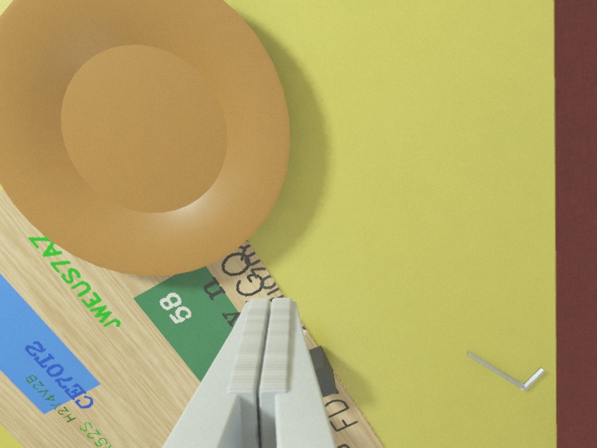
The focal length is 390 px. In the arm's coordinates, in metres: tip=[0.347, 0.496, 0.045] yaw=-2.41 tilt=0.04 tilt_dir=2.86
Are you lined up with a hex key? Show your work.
Hex key: pixel (507, 376)
Spot straight below the gripper: (281, 216)
Gap right in the picture ~ 0.168 m
Gap up in the picture ~ -0.128 m
Picture right, in the arm's axes = (cos(yaw), sin(yaw)) = (cos(-2.41), sin(-2.41)) = (-0.744, -0.668)
Picture up, in the arm's axes = (-sin(yaw), cos(yaw)) = (0.668, -0.744)
Move = gap right * picture right + gap up * picture up = 0.168 * (-0.744, -0.668) + (-0.128) * (0.668, -0.744) = (-0.210, -0.017) m
Goal = tip + move = (0.347, 0.496) + (-0.210, -0.017) = (0.137, 0.479) m
Distance to move = sqrt((-0.210)**2 + (-0.017)**2) = 0.211 m
Lined up (within 0.02 m)? 0.211 >= 0.02, so no
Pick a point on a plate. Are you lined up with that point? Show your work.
Plate: pixel (140, 129)
Spot straight below the gripper: (281, 216)
Gap right in the picture ~ -0.082 m
Gap up in the picture ~ 0.057 m
Picture right, in the arm's axes = (cos(yaw), sin(yaw)) = (cos(-2.41), sin(-2.41)) = (-0.744, -0.668)
Picture up, in the arm's axes = (-sin(yaw), cos(yaw)) = (0.668, -0.744)
Move = gap right * picture right + gap up * picture up = -0.082 * (-0.744, -0.668) + 0.057 * (0.668, -0.744) = (0.099, 0.012) m
Goal = tip + move = (0.347, 0.496) + (0.099, 0.012) = (0.446, 0.508) m
Distance to move = sqrt(0.099**2 + 0.012**2) = 0.100 m
Lined up (within 0.02 m)? 0.100 >= 0.02, so no
